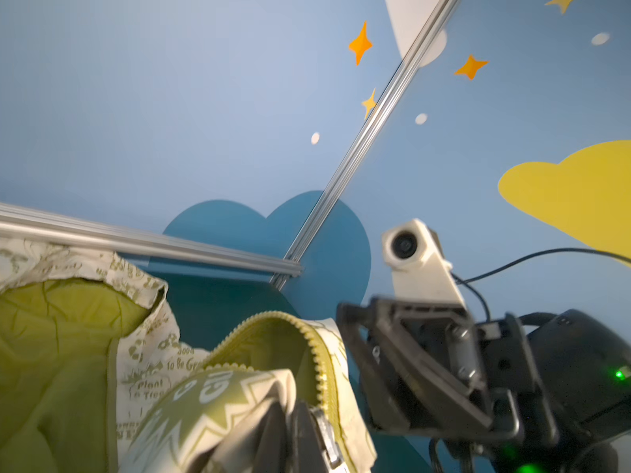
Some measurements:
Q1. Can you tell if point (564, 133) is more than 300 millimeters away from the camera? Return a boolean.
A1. True

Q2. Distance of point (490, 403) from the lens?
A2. 136 millimeters.

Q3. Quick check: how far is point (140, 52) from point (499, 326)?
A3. 474 millimeters.

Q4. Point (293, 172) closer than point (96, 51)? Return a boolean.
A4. False

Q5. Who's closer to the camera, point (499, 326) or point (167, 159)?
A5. Point (499, 326).

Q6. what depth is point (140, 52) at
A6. 346 millimeters.

